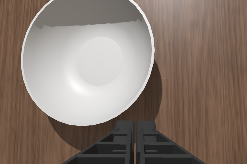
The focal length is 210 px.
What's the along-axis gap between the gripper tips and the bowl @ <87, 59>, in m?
0.184 m
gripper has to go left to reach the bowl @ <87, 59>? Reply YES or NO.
YES
